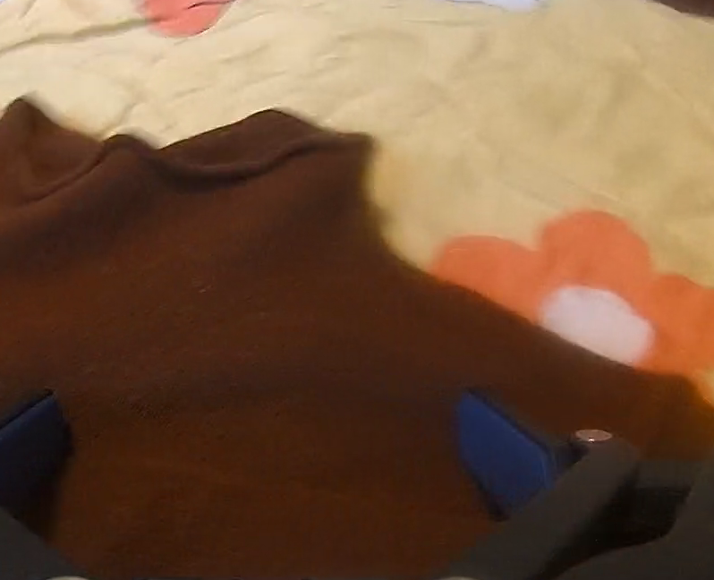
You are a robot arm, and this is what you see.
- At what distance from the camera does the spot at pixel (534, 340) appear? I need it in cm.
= 17
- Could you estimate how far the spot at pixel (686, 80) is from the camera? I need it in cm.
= 31
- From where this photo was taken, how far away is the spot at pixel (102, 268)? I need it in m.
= 0.17
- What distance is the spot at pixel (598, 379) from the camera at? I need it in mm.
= 156
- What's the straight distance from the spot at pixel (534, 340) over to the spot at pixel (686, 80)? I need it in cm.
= 23
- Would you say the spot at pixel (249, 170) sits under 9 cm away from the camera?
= No.
